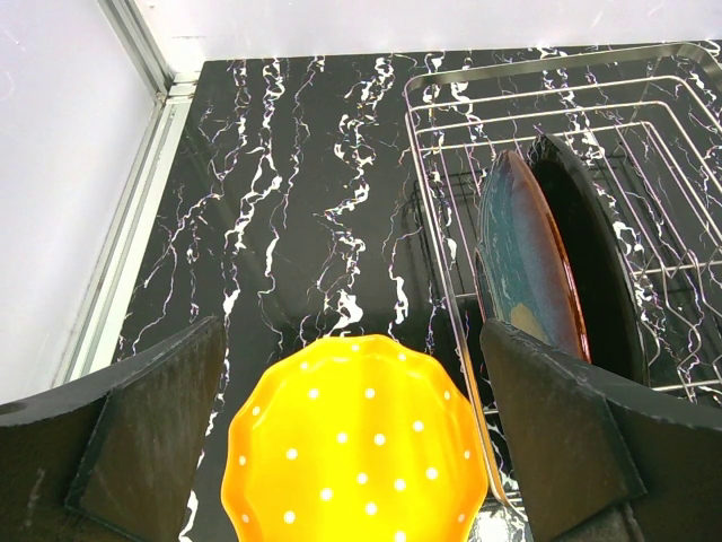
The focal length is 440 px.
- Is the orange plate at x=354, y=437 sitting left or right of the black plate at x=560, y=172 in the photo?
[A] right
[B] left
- B
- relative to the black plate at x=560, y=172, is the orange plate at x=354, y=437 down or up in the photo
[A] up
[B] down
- B
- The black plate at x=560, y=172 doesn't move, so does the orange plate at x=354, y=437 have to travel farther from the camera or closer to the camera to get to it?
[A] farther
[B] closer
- B
